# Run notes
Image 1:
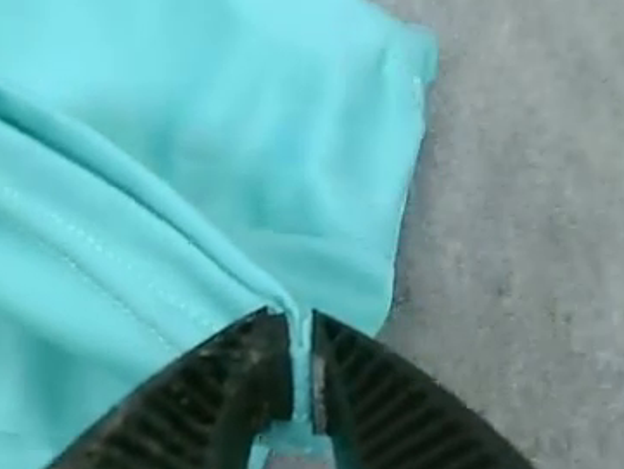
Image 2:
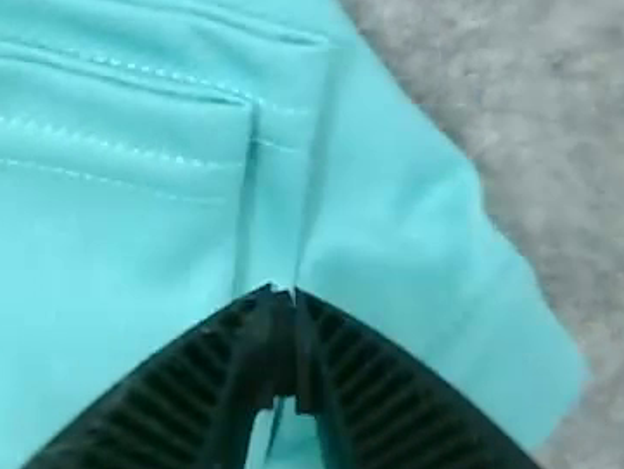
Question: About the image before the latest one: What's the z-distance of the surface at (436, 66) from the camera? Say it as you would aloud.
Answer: twenty-seven centimetres

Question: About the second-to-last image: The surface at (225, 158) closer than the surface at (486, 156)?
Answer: yes

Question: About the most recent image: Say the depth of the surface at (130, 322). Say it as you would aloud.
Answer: fourteen centimetres

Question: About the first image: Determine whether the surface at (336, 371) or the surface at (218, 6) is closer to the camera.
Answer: the surface at (336, 371)

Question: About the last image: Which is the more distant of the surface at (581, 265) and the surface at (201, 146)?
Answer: the surface at (581, 265)

